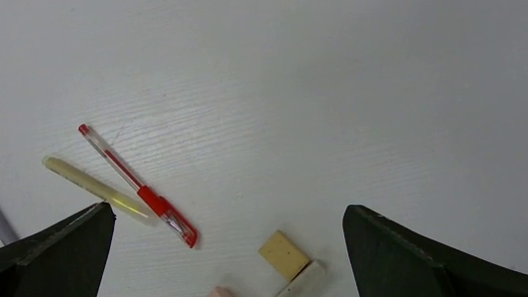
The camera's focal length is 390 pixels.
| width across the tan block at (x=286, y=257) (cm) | 2.2 |
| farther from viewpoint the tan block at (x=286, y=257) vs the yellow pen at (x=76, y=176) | yellow pen |
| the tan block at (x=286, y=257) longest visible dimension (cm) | 3.2 |
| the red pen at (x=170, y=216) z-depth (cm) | 31.5 |
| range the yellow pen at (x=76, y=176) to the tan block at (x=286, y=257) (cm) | 19.1 |
